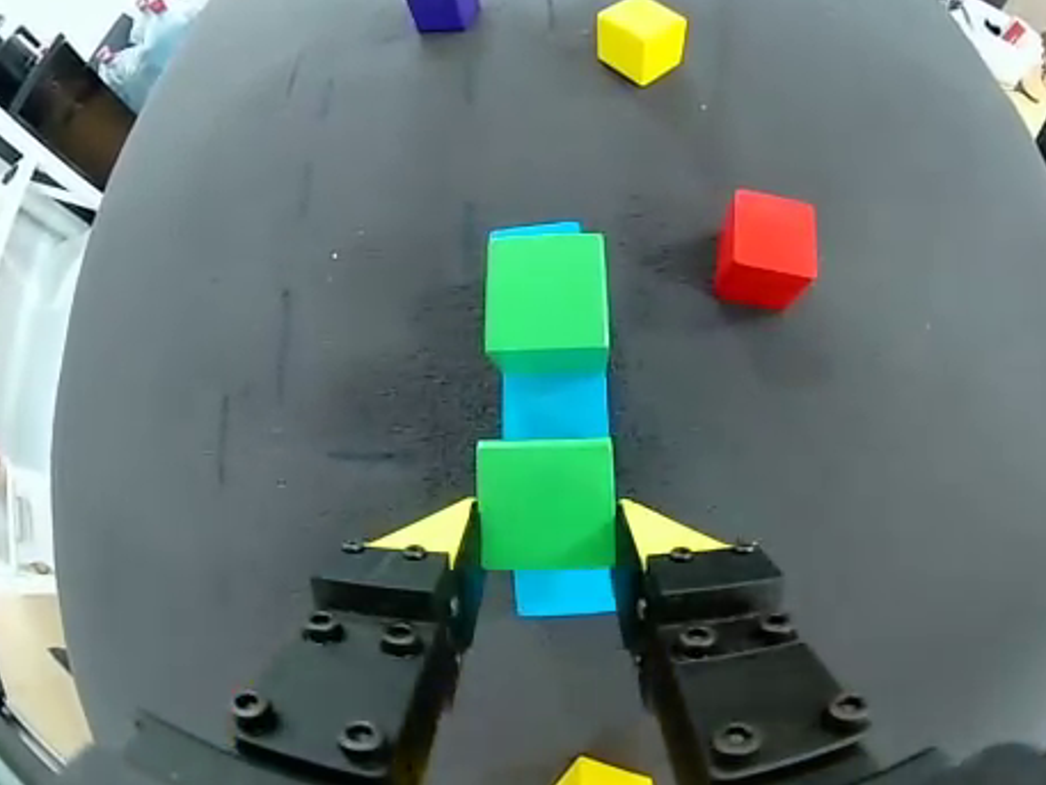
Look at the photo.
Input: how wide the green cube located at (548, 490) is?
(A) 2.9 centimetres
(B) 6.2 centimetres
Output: A
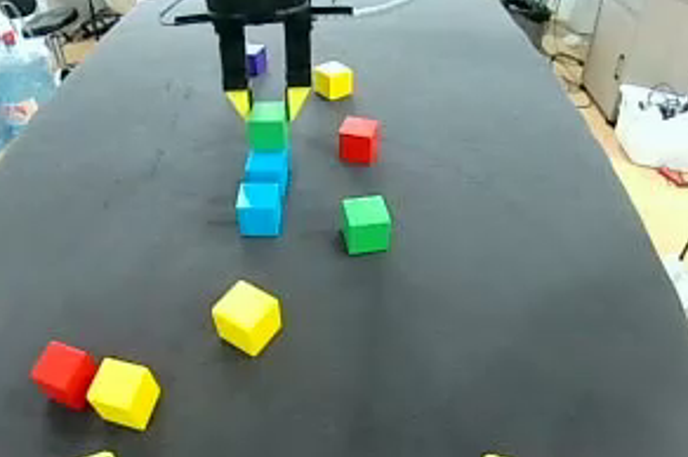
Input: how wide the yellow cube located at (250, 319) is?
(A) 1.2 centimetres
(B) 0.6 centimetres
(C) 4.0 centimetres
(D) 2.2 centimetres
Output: C
